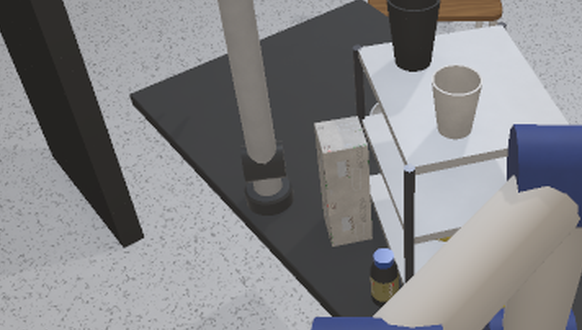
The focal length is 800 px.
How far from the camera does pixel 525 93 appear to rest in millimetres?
1127

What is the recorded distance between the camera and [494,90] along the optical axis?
3.737ft

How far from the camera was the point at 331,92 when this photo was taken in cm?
164.5

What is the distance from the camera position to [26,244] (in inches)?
103.05

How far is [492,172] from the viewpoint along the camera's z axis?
1.21 meters

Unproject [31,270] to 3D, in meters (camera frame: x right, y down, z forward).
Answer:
(-0.746, 0.311, 2.537)

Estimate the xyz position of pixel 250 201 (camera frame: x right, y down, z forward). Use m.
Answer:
(-0.065, 0.062, 1.397)

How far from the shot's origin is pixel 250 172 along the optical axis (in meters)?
1.35

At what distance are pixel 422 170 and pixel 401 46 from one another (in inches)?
8.44

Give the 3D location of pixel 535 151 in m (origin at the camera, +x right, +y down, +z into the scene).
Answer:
(0.231, -0.014, 0.738)

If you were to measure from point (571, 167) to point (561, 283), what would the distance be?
0.602 ft

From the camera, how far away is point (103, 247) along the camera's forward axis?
8.443 ft

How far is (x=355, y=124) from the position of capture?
123.8cm

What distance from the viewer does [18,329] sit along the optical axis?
7.813 ft
